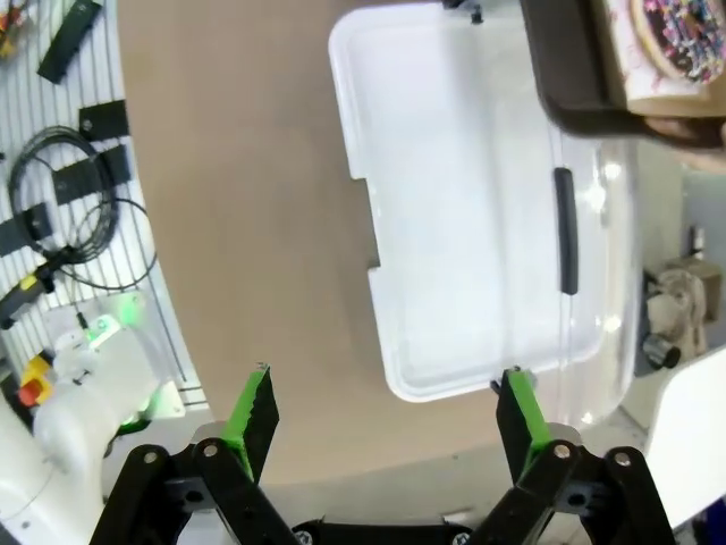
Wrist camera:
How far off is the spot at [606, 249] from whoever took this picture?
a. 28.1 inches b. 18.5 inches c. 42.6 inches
b
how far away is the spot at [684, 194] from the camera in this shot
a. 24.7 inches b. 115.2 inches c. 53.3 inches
c
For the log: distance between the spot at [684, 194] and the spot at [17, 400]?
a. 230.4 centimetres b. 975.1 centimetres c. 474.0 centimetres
a
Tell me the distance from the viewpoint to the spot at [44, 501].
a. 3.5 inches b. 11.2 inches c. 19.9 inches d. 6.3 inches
b
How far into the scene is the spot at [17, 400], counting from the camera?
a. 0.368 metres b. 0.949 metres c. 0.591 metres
c
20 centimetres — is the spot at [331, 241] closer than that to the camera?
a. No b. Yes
a
